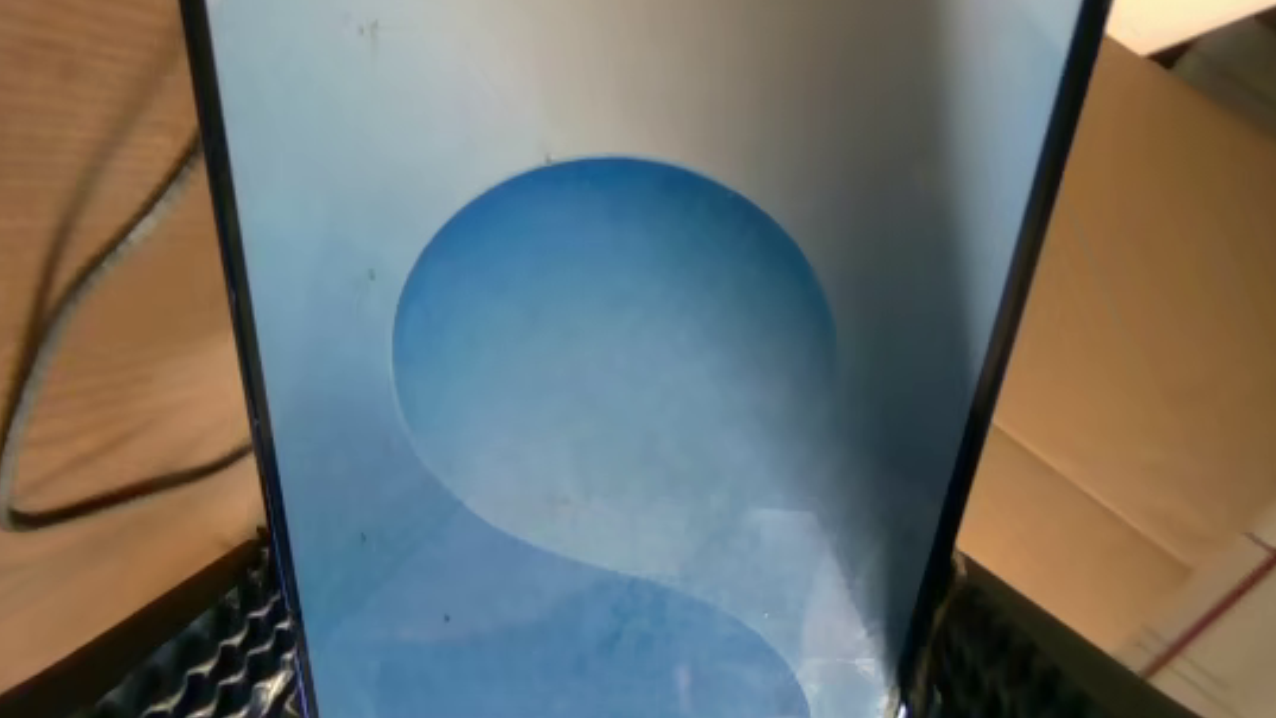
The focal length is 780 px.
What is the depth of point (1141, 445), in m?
0.861
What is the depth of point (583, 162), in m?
0.071
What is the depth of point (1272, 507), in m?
0.833
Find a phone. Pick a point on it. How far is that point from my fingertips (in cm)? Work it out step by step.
Where the fingertips would meet: at (606, 587), depth ~ 9.5 cm
Phone: at (638, 131), depth ~ 7.0 cm
Forward = object depth - fingertip depth = 7.0 - 9.5 = -2.5 cm
Right of the fingertips ~ 0.3 cm
Down from the fingertips ~ -5.0 cm
Distance = sqrt(forward**2 + right**2 + down**2) = sqrt((-2.5)**2 + 0.3**2 + (-5.0)**2) = 5.6 cm
